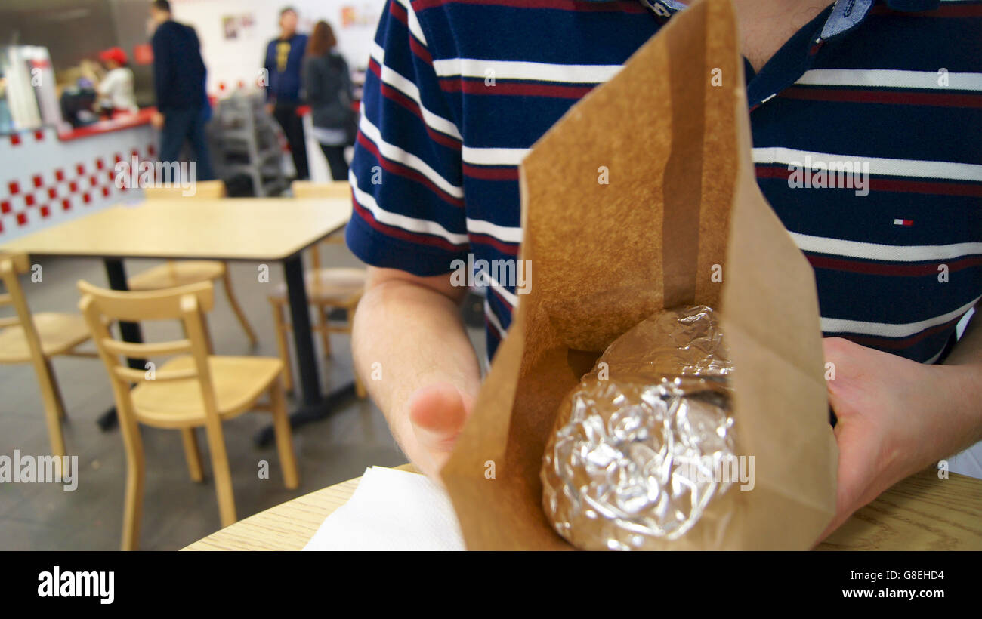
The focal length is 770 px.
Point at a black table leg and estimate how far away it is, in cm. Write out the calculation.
Position in the image: (304, 356)
Endpoints: (298, 254), (308, 421)
Span in the image = √((308 − 298)² + (421 − 254)²) = 167 px
True span ≈ 63.8 cm
Distance from the camera = focal length × true span / span in the image = 770 × 63.8 / 167 = 294.2 cm
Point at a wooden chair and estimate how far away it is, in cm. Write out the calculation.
Position in the image: (183, 387)
Endpoints: (84, 281), (236, 519)
Span in the image = √((236 − 84)² + (519 − 281)²) = 282 px
True span ≈ 80.6 cm
Distance from the camera = focal length × true span / span in the image = 770 × 80.6 / 282 = 220.1 cm
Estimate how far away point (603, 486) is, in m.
0.62
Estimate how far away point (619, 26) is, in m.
0.91
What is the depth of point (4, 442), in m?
2.99
